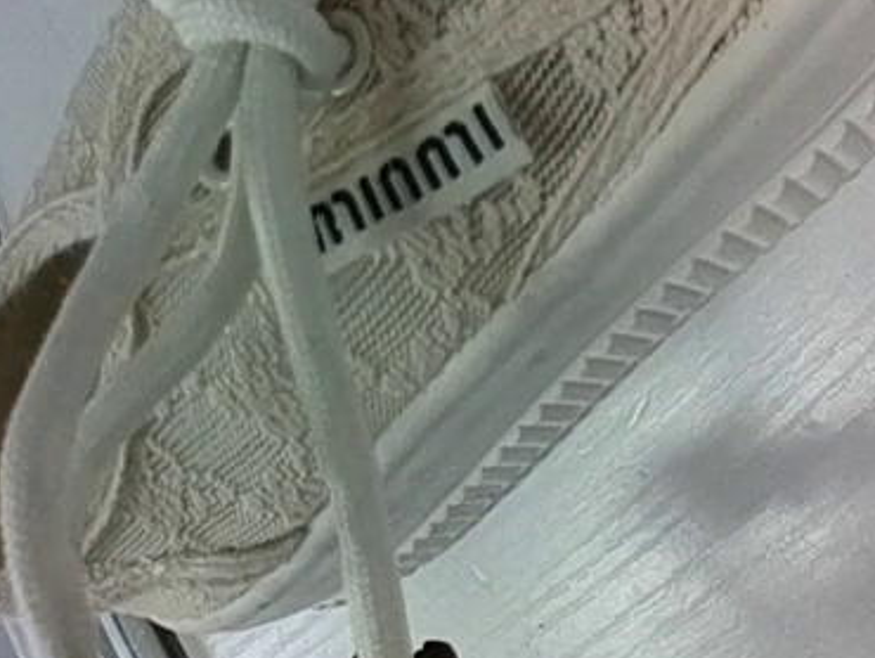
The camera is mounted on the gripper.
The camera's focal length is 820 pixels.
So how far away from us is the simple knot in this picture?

approx. 7.4 cm

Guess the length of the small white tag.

approx. 2.1 cm

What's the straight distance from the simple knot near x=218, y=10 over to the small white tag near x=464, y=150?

approx. 2.7 cm

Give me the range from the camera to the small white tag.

approx. 7.2 cm

